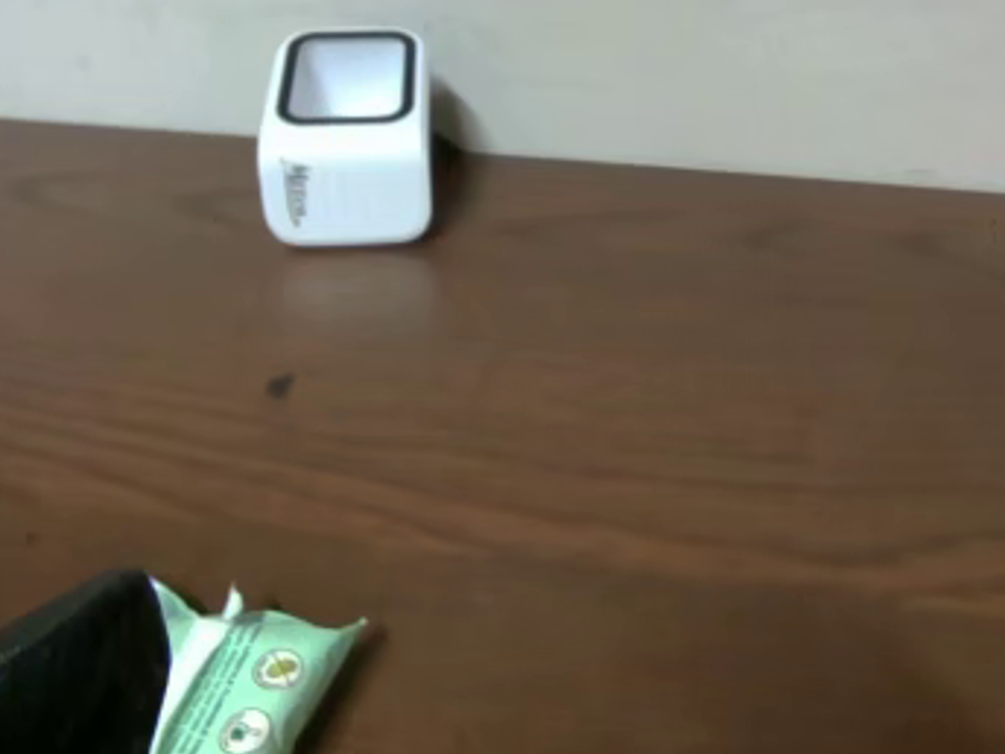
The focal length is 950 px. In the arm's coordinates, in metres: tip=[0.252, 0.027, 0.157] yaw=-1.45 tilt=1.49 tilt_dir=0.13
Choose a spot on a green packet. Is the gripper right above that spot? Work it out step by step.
Green packet: at (255, 661)
Where the gripper would land: below the image
Error right in the image ≈ -0.098 m
Error up in the image ≈ 0.105 m
Image right, in the arm's axes = (cos(yaw), sin(yaw)) = (cos(-1.45), sin(-1.45)) = (0.121, -0.993)
Image up, in the arm's axes = (-sin(yaw), cos(yaw)) = (0.993, 0.121)
Move = error right × image right + error up × image up = -0.098 × (0.121, -0.993) + 0.105 × (0.993, 0.121) = (0.092, 0.110) m
Goal = tip + move = (0.252, 0.027) + (0.092, 0.110) = (0.344, 0.137) m
Length of the move = √(0.092² + 0.110²) = 0.143 m
Lined up (within 0.02 m)? 0.143 ≥ 0.02, so no
